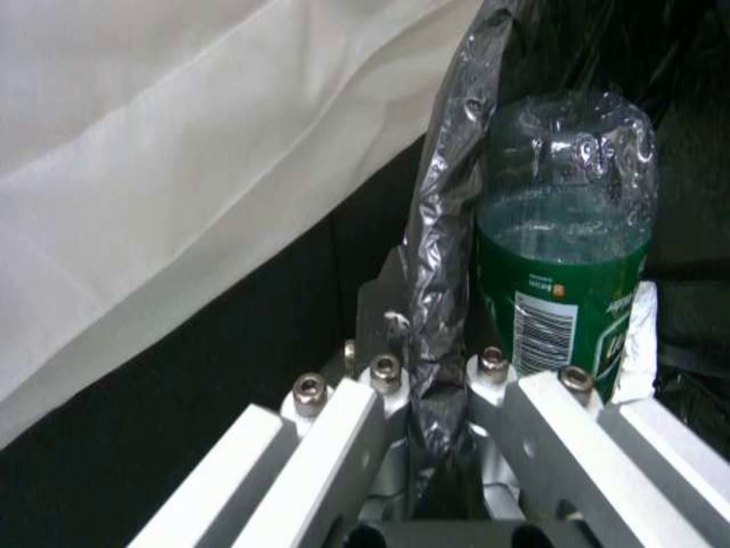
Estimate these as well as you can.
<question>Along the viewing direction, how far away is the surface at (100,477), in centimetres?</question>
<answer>Roughly 15.7 cm.</answer>
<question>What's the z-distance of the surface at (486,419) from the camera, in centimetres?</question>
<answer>Roughly 9.4 cm.</answer>
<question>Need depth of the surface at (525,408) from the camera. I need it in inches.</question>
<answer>Roughly 3.2 in.</answer>
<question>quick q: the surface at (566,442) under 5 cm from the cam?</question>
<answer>No.</answer>
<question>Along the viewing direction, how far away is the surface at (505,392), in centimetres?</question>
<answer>Roughly 8.9 cm.</answer>
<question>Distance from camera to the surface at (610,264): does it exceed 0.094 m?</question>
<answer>Yes.</answer>
